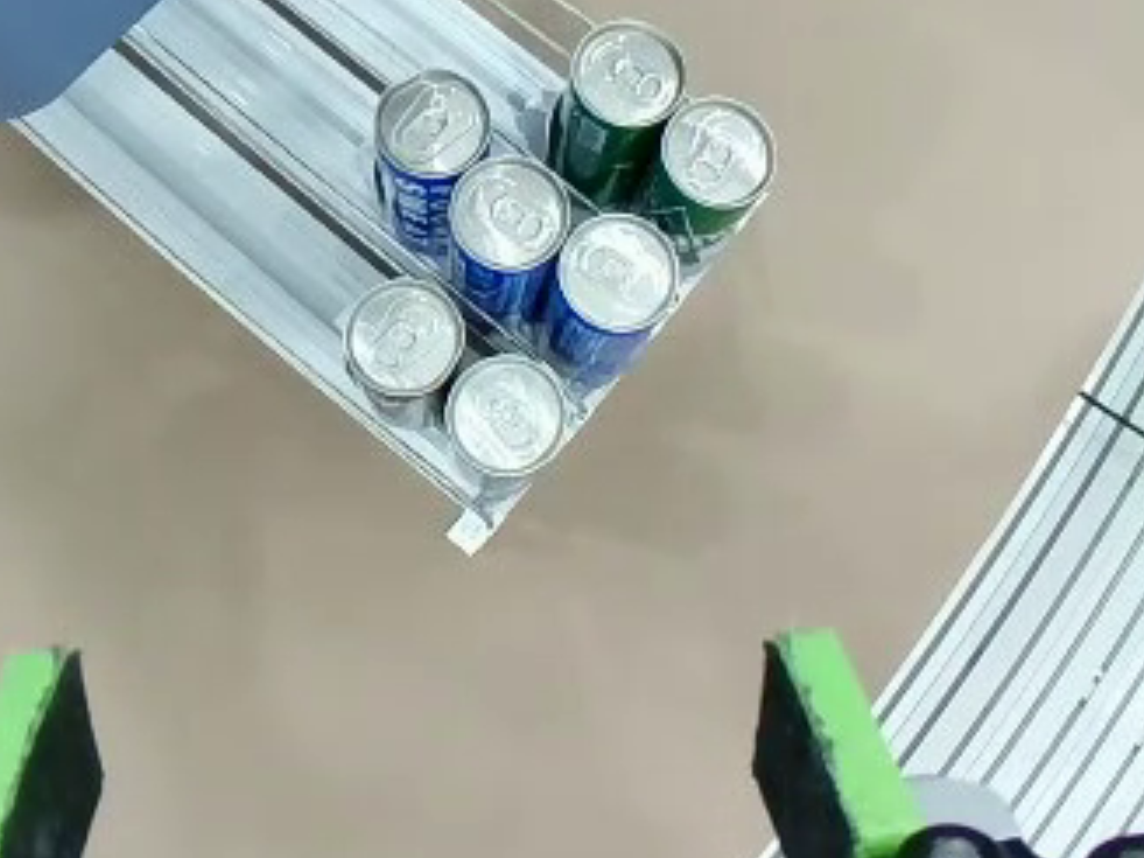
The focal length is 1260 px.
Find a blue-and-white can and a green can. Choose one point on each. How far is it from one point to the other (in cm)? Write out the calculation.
Blue-and-white can: at (512, 208), depth: about 53.2 cm
Green can: at (627, 71), depth: about 54.9 cm
Difference across the image: about 8.1 cm
Depth difference = 54.9 - 53.2 = 1.7 cm
Distance = sqrt(difference across the image^2 + depth difference^2) = sqrt(8.1^2 + 1.7^2) = 8.3 cm
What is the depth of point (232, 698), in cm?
61.9
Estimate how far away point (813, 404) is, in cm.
65.6
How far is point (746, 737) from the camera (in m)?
0.614
